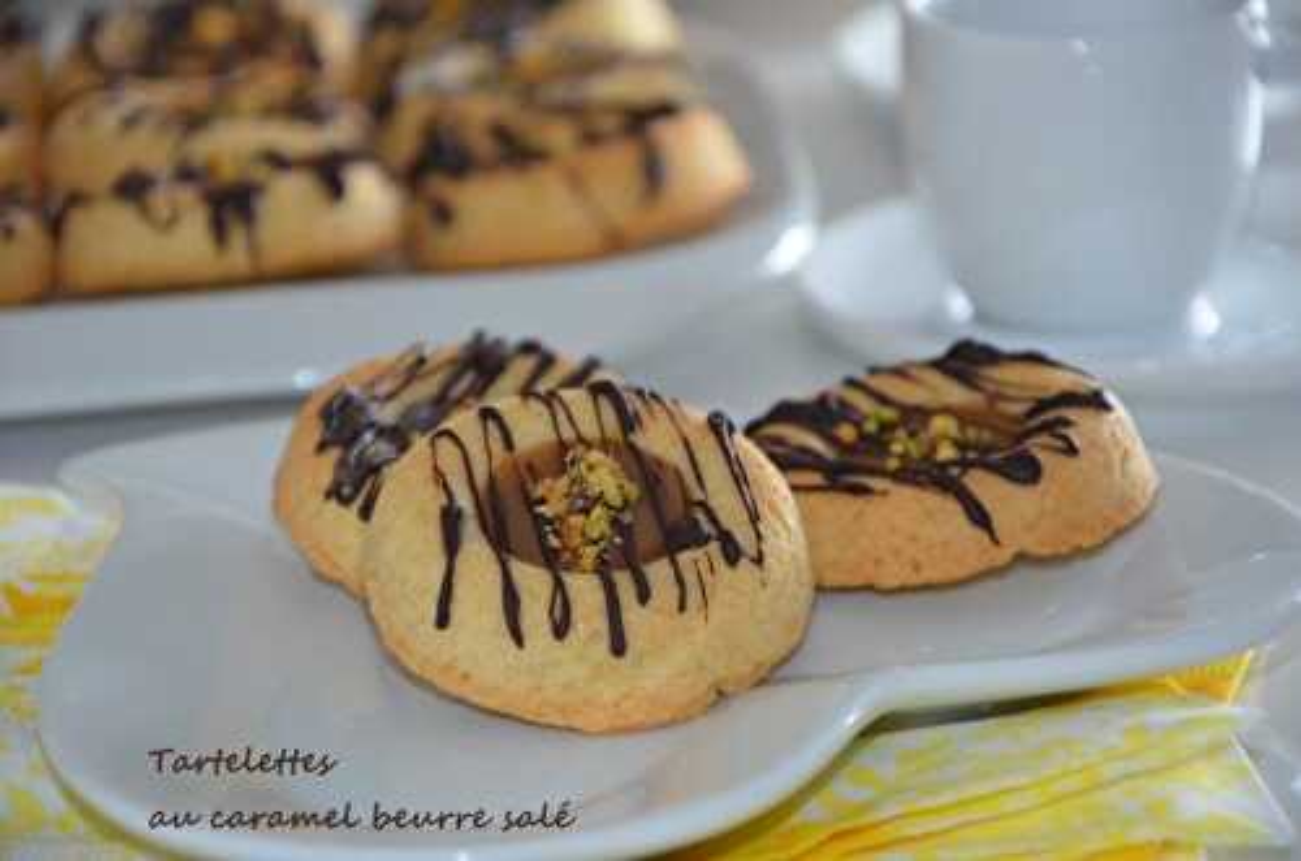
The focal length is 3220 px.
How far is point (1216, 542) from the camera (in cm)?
53.7
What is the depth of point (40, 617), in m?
0.565
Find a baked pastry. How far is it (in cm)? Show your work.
Position in the image: (589, 560)
Edge pixels: (365, 550), (807, 570)
Apparent span = sqrt((807 - 365)^2 + (570 - 550)^2) = 442 px
True span ≈ 7.0 cm
Depth = focal length * true span / apparent span = 3220 * 7.0 / 442 = 51.0 cm
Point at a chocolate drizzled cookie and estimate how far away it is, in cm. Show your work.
Position in the image: (956, 466)
Edge pixels: (789, 477), (1143, 456)
Apparent span = sqrt((1143 - 789)^2 + (477 - 456)^2) = 355 px
True span ≈ 6.0 cm
Depth = focal length * true span / apparent span = 3220 * 6.0 / 355 = 54.4 cm
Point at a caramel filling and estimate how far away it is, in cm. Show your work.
Position in the image: (591, 508)
Edge pixels: (485, 495), (690, 513)
Apparent span = sqrt((690 - 485)^2 + (513 - 495)^2) = 206 px
True span ≈ 3.3 cm
Depth = focal length * true span / apparent span = 3220 * 3.3 / 206 = 51.6 cm
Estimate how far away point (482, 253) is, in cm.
72.3
